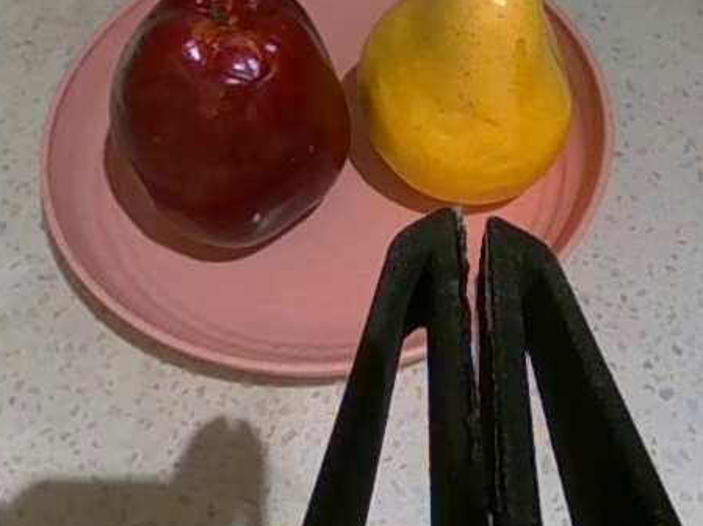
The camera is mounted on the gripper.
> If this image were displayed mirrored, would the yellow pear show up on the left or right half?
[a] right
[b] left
b
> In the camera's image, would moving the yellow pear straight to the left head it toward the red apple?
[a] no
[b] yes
b
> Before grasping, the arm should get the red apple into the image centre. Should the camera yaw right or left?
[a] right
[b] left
b
